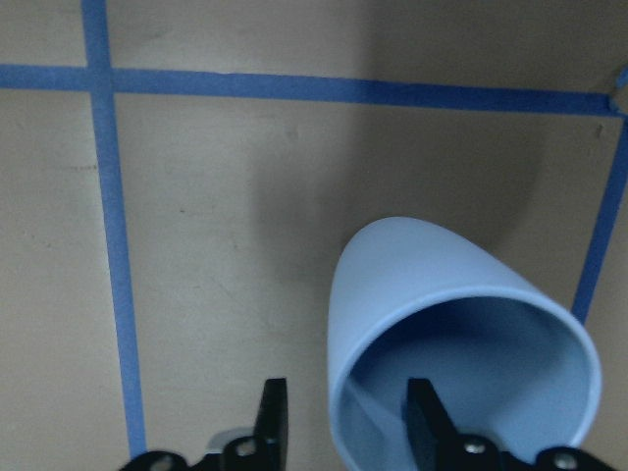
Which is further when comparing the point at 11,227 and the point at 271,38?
the point at 11,227

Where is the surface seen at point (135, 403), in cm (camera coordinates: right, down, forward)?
(-10.1, 9.4, 25.1)

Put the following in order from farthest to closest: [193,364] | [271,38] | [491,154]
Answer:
[193,364] > [491,154] > [271,38]

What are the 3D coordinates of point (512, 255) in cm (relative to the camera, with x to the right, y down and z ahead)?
(9.8, 1.0, 22.9)

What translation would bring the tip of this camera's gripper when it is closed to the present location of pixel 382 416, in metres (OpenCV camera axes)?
(0.012, 0.009, 0.007)

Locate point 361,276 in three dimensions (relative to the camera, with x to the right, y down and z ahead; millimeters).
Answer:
(15, 14, 157)

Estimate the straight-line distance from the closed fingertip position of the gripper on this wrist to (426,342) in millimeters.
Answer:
60

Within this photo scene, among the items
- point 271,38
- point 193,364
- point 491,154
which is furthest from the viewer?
point 193,364

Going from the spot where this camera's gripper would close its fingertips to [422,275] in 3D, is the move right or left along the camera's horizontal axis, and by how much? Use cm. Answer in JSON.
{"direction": "right", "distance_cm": 1.8}

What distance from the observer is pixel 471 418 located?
16.9 centimetres

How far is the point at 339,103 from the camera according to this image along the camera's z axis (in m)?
0.199

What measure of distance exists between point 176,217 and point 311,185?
6.6cm

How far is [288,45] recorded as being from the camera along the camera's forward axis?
7.50 inches

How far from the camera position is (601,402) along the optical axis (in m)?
0.265

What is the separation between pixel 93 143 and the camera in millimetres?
201

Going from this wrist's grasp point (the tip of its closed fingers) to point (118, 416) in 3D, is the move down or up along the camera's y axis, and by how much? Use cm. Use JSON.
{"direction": "down", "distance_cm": 4.3}

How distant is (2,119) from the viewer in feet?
0.641

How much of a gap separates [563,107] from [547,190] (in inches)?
1.53

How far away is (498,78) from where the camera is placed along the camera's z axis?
198mm

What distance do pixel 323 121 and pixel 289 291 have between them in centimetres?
8.6

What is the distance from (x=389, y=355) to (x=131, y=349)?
0.135 metres

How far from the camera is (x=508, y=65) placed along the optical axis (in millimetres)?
197

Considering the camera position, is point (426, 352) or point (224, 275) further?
point (224, 275)

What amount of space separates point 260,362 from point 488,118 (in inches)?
6.59

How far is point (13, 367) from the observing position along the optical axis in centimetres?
24.0

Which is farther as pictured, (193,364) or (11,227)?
(193,364)

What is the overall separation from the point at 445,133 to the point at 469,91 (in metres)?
0.020
